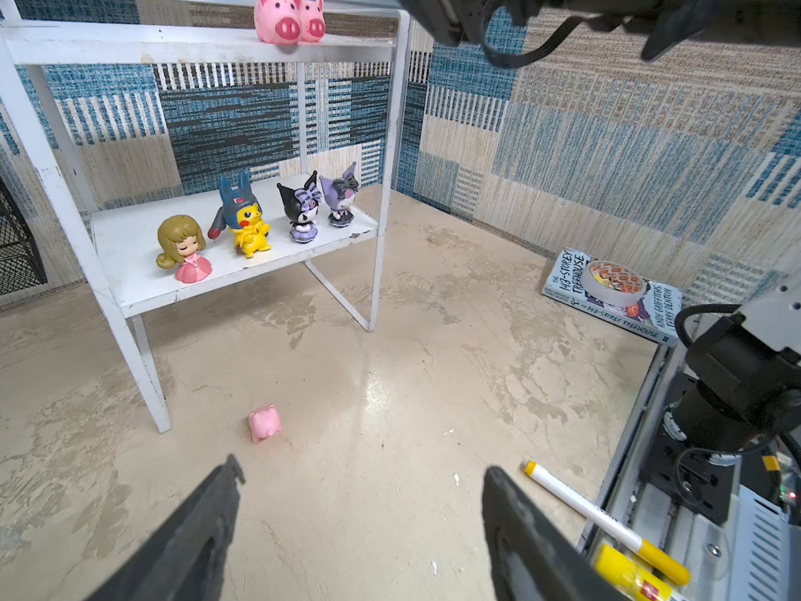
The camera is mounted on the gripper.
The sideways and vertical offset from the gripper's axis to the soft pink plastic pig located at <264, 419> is 3.8 in to the left and 7.1 in down.
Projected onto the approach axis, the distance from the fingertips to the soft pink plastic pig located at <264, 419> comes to 7.9 in.
